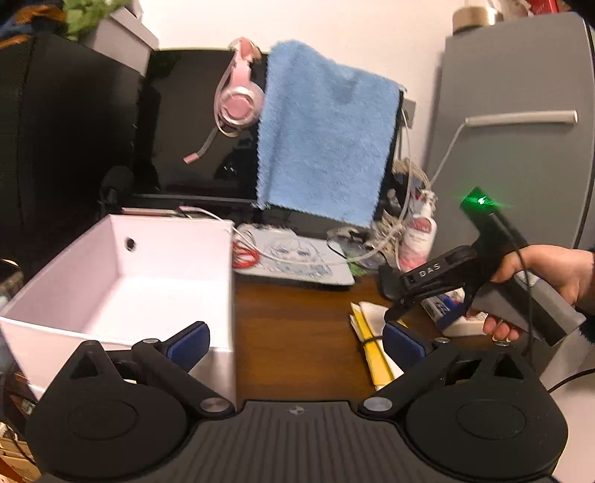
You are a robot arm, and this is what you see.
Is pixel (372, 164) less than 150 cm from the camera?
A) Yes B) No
A
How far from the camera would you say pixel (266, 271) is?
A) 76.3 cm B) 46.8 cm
B
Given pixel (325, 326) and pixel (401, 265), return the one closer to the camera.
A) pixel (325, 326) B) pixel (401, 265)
A
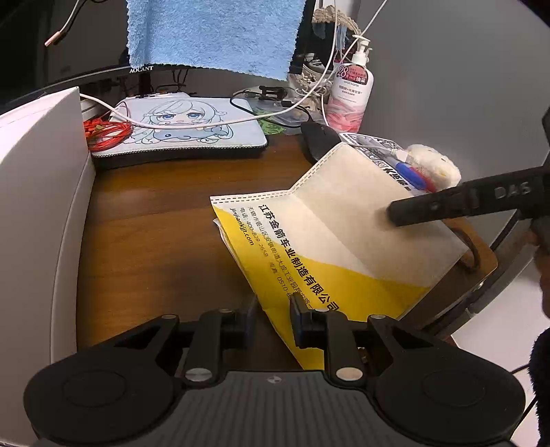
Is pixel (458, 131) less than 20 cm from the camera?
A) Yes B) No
B
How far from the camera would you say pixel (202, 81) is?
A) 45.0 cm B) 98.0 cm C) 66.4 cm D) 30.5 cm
A
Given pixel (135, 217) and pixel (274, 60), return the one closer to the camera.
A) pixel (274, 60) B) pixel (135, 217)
B
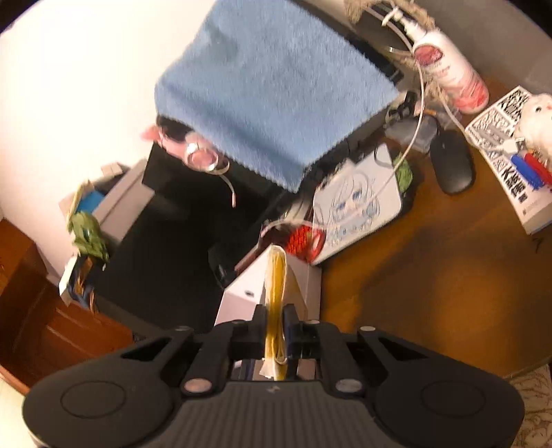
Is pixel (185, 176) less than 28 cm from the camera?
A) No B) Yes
A
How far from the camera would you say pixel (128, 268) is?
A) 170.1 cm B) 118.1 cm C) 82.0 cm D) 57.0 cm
D
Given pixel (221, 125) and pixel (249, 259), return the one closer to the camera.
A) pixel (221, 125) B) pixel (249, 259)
A
